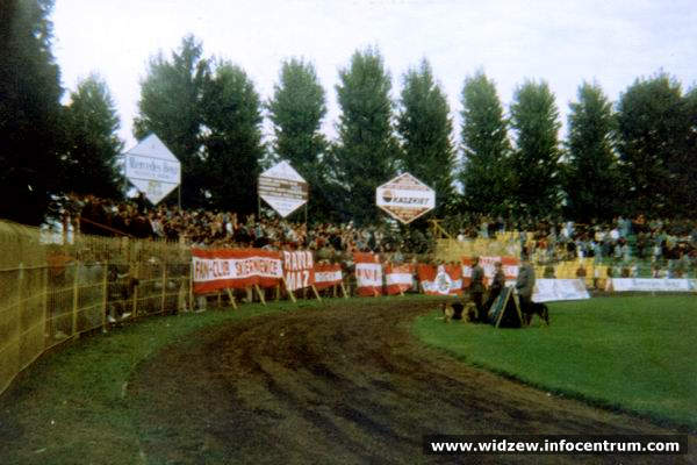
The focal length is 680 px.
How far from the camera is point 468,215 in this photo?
2004 inches

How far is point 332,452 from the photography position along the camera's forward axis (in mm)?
6258

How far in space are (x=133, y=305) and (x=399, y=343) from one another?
23.3 feet

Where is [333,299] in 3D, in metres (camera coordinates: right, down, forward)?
(-0.59, 2.70, 27.52)

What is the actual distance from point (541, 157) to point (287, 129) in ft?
72.3

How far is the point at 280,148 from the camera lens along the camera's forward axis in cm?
5553

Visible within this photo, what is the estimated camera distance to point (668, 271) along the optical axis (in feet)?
125

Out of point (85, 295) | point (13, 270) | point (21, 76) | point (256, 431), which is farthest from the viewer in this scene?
point (21, 76)

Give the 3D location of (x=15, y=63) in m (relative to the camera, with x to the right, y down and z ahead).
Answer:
(-11.30, -5.74, 23.08)

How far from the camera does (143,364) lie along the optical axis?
11062 mm

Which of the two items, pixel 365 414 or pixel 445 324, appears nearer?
pixel 365 414

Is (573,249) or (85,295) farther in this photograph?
(573,249)

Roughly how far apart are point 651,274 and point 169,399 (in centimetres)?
3594

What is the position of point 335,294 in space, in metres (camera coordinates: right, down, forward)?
(-0.57, 2.67, 29.25)

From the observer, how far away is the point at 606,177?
5606cm

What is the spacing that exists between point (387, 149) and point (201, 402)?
155ft

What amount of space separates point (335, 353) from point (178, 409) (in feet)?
16.4

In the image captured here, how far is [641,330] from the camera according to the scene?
54.7ft

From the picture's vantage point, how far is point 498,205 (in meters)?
55.9

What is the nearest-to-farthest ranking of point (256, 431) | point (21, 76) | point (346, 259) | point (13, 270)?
point (256, 431), point (13, 270), point (21, 76), point (346, 259)

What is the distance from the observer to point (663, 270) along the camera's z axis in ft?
126

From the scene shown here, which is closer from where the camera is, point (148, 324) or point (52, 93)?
point (148, 324)

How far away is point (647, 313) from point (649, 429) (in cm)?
1589
